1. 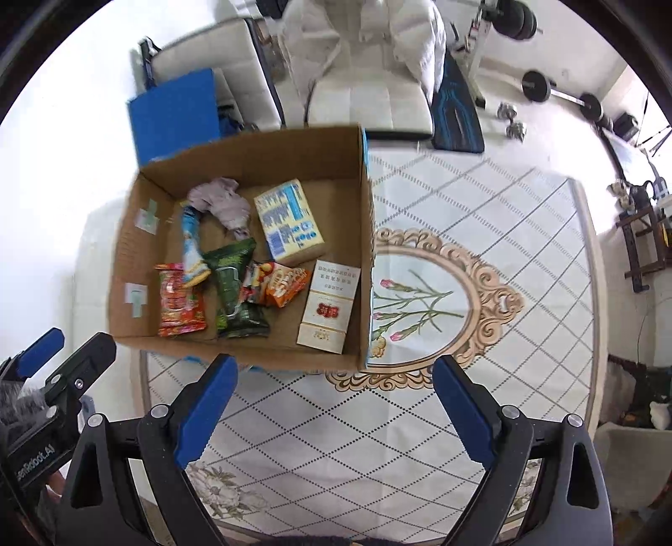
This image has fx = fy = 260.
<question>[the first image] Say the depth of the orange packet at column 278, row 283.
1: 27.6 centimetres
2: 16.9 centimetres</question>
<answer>1</answer>
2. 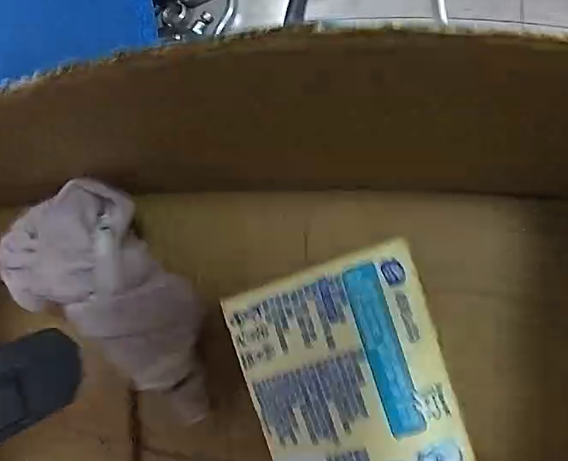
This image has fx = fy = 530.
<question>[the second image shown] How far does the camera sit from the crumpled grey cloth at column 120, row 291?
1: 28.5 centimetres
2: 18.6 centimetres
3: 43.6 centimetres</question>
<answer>2</answer>
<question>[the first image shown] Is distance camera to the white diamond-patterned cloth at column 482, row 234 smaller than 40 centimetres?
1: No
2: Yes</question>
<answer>2</answer>
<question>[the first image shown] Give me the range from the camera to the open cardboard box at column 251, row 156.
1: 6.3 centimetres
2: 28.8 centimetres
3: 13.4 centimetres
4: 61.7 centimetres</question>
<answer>2</answer>
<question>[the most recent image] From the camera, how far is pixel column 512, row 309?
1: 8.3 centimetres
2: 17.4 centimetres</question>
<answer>2</answer>
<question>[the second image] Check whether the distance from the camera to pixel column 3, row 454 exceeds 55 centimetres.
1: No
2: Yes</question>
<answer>1</answer>
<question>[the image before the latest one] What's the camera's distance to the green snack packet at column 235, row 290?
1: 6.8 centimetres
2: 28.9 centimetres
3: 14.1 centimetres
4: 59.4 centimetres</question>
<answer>2</answer>
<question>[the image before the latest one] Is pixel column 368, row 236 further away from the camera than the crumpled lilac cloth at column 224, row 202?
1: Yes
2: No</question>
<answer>2</answer>
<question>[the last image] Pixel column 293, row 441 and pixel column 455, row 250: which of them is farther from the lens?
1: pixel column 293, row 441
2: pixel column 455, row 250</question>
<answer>2</answer>
